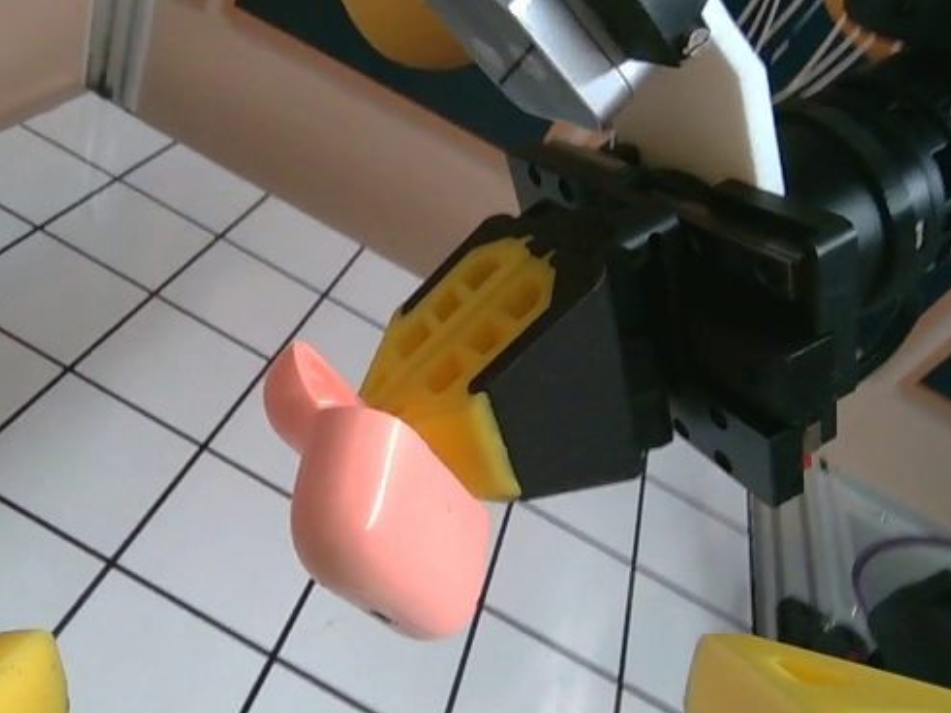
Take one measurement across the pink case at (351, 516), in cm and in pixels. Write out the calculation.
Physical span ≈ 3.2 cm
Edge pixels: (307, 571), (417, 435)
Span in pixels = √((417 - 307)² + (571 - 435)²) = 175 px
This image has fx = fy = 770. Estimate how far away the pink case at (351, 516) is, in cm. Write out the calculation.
Depth = focal length × physical span / span in pixels = 770 × 3.2 / 175 = 14.1 cm
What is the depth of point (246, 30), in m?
0.71
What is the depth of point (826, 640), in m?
0.56
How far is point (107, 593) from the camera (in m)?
0.40
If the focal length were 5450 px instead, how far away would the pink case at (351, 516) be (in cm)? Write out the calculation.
Depth = focal length × physical span / span in pixels = 5450 × 3.2 / 175 = 99.7 cm
